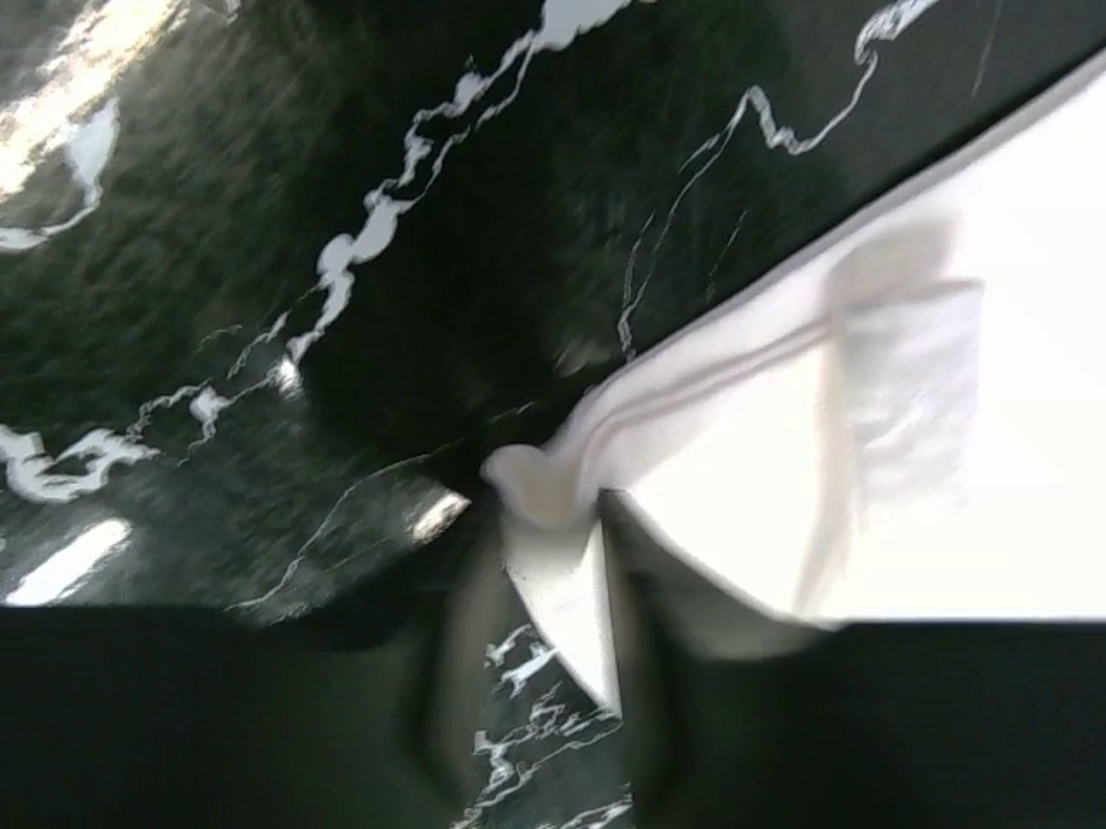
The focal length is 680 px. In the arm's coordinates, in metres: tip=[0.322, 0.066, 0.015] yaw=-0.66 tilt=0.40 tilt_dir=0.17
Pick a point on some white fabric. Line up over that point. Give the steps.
White fabric: pixel (716, 430)
Where the gripper would land: (546, 506)
Gap right in the picture ≈ 0.040 m
Gap up in the picture ≈ 0.012 m
Picture right, in the arm's axes = (cos(yaw), sin(yaw)) = (cos(-0.66), sin(-0.66)) = (0.790, -0.613)
Picture up, in the arm's axes = (-sin(yaw), cos(yaw)) = (0.613, 0.790)
Move = gap right × picture right + gap up × picture up = 0.040 × (0.790, -0.613) + 0.012 × (0.613, 0.790) = (0.039, -0.015) m
Target = tip + move = (0.322, 0.066) + (0.039, -0.015) = (0.361, 0.051) m
Distance to move = √(0.039² + (-0.015)²) = 0.042 m
Lined up already (within 0.02 m)? 0.042 ≥ 0.02, so no
